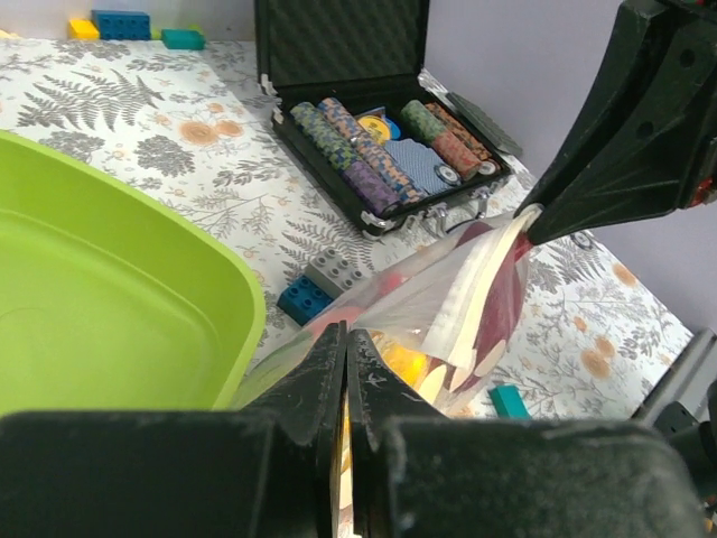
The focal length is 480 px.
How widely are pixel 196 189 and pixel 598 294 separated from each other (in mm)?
536

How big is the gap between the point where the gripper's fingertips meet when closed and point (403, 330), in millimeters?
51

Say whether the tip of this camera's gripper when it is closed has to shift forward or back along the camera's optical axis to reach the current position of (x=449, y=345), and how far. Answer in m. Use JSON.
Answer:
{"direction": "forward", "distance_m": 0.043}

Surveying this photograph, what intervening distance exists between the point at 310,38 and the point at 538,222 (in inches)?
17.78

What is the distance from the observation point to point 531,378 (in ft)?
1.678

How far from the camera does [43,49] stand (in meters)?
0.527

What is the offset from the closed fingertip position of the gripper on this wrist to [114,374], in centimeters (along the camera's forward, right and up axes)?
(19.5, -17.2, -5.6)

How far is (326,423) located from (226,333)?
0.303 meters

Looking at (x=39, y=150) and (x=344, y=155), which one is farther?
(x=344, y=155)

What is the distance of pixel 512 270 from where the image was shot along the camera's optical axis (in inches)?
10.48

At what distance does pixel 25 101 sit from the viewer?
1.547ft

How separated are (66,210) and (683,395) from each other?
27.46 inches

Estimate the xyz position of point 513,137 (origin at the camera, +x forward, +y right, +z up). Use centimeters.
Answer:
(84.8, 27.1, 23.1)

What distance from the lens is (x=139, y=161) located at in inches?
18.95

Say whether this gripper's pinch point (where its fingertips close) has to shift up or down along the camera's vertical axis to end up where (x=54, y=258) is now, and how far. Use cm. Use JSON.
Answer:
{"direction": "up", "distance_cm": 2.9}

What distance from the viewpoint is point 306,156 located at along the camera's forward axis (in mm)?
558

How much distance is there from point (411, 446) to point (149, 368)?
1.201ft

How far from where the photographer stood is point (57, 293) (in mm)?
363

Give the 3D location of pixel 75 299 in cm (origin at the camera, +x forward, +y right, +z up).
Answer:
(36.5, -21.8, -2.4)

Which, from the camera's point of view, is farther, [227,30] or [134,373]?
[227,30]

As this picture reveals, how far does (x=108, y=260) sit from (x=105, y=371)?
0.095m

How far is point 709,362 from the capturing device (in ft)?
2.177

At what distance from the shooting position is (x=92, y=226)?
14.77 inches

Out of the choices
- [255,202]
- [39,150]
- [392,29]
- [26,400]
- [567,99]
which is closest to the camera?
[26,400]

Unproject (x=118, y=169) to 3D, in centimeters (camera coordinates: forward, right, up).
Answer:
(46.4, -23.4, 9.6)

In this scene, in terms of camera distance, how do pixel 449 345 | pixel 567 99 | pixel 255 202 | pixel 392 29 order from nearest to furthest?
1. pixel 449 345
2. pixel 255 202
3. pixel 392 29
4. pixel 567 99
